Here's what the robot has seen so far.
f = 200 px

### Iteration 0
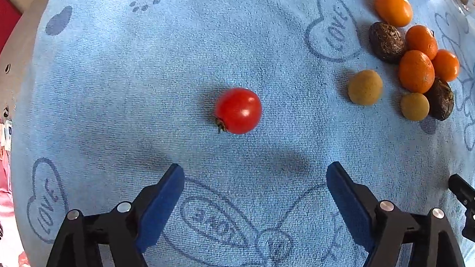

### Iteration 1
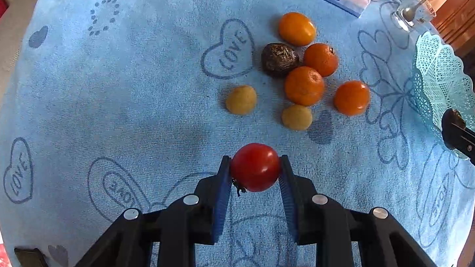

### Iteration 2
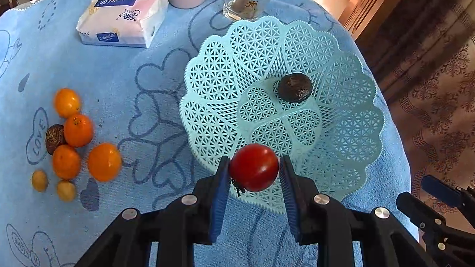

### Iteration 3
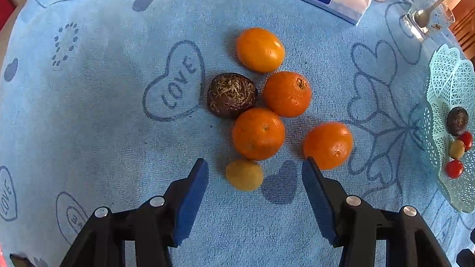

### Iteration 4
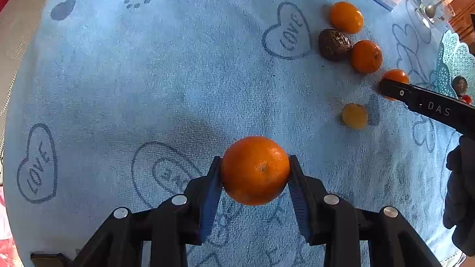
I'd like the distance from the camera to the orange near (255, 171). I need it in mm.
97 millimeters
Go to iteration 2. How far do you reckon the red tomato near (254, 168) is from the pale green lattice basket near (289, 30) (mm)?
193 millimeters
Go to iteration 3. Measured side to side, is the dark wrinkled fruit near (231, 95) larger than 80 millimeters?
No
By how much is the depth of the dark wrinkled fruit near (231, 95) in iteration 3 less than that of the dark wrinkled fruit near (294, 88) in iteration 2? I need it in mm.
68 millimeters
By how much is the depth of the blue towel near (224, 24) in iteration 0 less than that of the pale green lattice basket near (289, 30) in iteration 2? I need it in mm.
77 millimeters
